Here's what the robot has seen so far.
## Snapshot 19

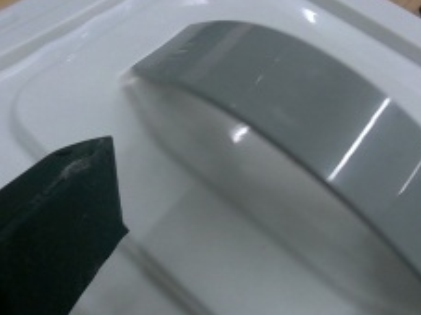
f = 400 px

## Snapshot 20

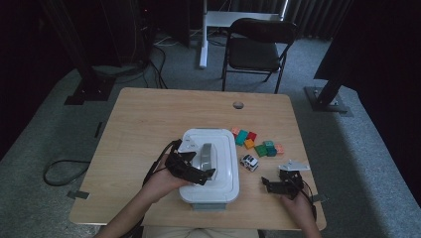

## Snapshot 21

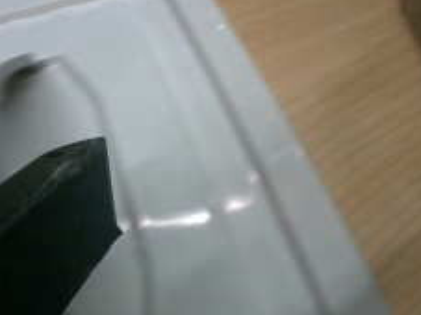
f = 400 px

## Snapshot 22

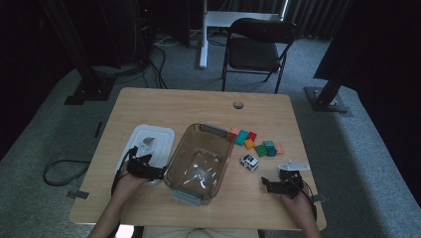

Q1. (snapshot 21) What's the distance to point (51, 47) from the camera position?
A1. Roughly 191 mm

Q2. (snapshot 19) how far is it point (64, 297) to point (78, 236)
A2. Roughly 11 mm

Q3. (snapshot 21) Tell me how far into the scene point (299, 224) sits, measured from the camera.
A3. Roughly 139 mm

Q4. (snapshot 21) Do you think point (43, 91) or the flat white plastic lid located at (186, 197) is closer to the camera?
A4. The flat white plastic lid located at (186, 197)

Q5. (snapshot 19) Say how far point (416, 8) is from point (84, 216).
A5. Roughly 370 mm

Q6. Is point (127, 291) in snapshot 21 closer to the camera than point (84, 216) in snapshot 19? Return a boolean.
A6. False

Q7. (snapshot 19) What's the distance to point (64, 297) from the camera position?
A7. Roughly 78 mm

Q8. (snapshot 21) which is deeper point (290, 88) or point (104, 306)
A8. Point (290, 88)

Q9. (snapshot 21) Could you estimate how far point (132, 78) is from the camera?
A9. Roughly 178 mm

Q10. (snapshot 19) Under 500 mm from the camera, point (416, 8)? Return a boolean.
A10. True

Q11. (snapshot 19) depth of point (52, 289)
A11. Roughly 75 mm

